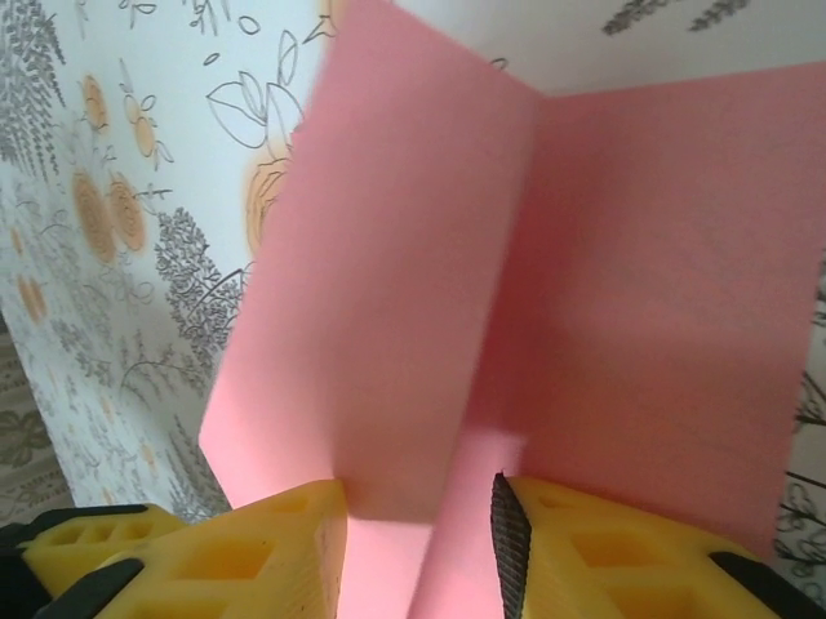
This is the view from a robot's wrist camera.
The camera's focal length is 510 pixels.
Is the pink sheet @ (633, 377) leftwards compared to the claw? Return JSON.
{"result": false}

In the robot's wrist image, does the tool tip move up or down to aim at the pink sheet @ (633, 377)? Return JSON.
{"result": "up"}

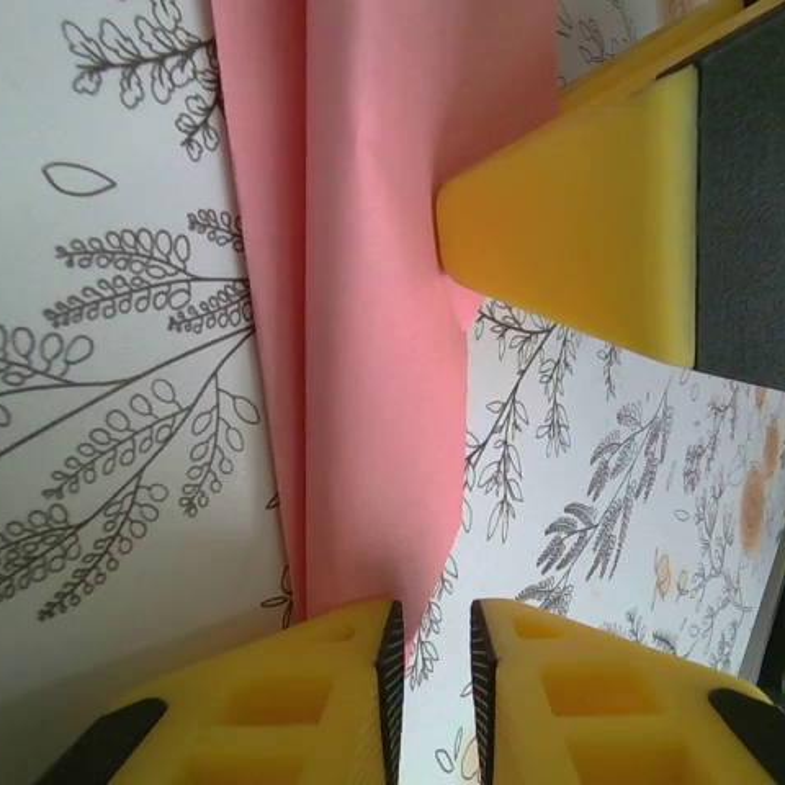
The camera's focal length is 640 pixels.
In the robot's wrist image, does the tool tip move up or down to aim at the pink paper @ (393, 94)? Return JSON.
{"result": "up"}

